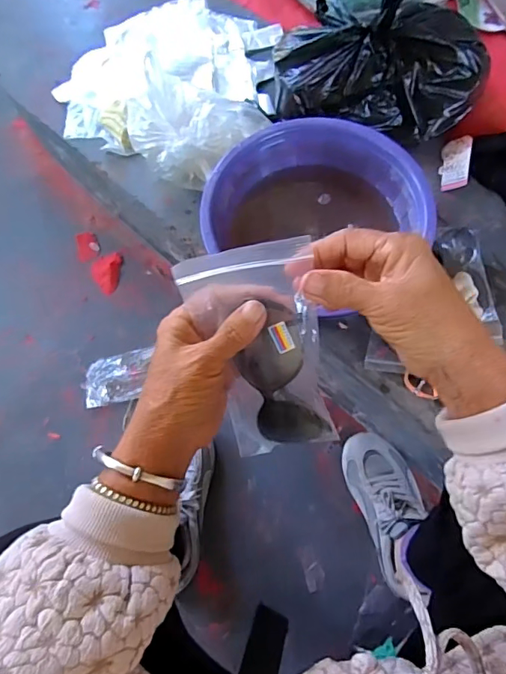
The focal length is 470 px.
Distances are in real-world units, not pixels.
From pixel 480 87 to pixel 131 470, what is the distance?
28.51 inches

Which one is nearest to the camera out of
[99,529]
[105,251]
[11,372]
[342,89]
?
[99,529]

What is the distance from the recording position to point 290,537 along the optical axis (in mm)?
730

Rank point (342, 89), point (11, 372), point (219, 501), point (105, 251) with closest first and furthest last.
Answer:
point (342, 89)
point (219, 501)
point (11, 372)
point (105, 251)

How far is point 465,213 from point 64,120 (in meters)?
0.69

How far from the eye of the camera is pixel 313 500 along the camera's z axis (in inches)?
29.49

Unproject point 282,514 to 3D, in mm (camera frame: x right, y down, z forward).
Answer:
(47, 280, 741)

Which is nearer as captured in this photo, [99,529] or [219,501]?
[99,529]

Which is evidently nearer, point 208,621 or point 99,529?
point 99,529

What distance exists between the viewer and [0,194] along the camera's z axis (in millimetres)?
1120

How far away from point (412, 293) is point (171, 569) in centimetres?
22.3

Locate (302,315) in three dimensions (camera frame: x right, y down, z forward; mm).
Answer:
(32, -14, 306)

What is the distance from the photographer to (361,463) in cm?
70.7

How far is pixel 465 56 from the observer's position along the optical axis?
650mm

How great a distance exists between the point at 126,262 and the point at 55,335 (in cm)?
19.4

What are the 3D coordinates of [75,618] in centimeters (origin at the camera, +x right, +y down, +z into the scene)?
(-9.0, 14.3, 24.1)

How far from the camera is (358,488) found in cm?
70.6

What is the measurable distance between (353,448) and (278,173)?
0.43 m

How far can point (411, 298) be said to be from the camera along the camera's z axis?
0.863ft

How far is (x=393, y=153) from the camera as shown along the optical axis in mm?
630

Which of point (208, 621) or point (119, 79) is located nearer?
point (208, 621)

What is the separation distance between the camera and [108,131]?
0.81 m
